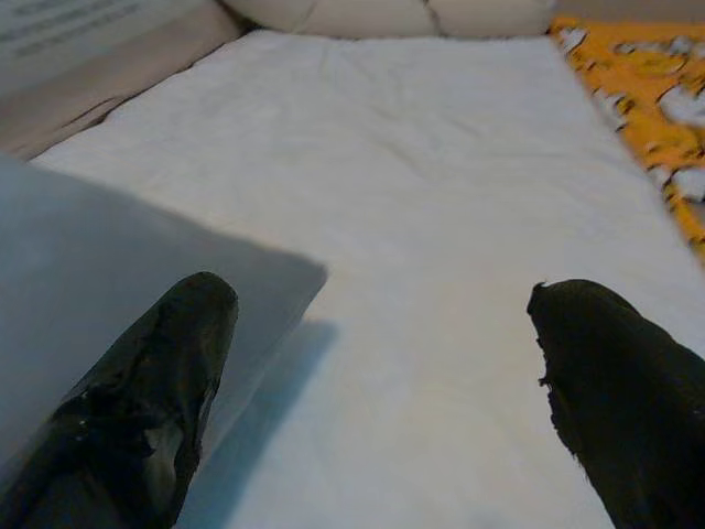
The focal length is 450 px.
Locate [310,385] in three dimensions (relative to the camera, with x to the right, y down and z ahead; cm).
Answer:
(-2.7, 8.3, 30.3)

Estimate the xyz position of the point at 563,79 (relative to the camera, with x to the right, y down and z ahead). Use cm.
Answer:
(34.8, -29.6, 72.2)

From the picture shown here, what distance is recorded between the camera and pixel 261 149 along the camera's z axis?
0.57 m

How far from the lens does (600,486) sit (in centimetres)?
7.7

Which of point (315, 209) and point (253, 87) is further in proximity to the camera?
point (253, 87)

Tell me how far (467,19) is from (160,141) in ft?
2.19

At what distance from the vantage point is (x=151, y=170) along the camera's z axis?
0.54 m

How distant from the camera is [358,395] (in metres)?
0.30

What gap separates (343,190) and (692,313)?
1.087 feet

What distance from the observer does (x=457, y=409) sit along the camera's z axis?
286 mm

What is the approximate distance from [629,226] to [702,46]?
0.61m

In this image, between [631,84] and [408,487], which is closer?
[408,487]

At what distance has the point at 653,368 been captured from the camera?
6.8 centimetres

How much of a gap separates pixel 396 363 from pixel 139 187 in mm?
366

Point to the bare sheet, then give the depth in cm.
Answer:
(442, 220), 44.4 cm

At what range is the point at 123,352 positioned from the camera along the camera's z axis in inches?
2.73

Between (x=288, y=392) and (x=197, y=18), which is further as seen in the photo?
(x=197, y=18)

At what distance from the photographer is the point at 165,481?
0.07 metres
